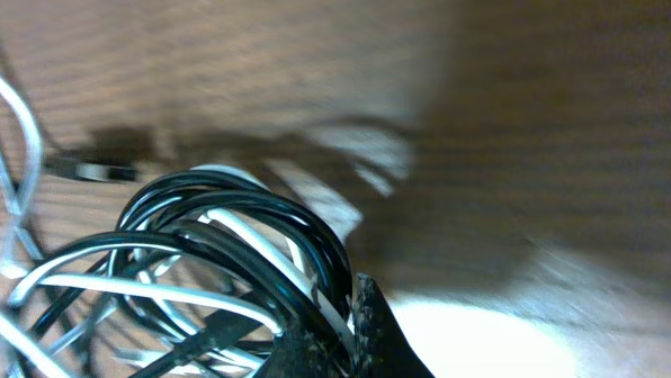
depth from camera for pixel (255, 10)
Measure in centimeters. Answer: 9.1 centimeters
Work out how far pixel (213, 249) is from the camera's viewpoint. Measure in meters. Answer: 0.098 meters
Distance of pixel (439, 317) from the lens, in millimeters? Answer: 96 millimeters
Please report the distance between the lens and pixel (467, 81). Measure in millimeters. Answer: 77 millimeters
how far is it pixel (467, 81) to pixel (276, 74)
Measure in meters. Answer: 0.047 meters
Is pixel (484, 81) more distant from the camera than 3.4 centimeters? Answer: yes
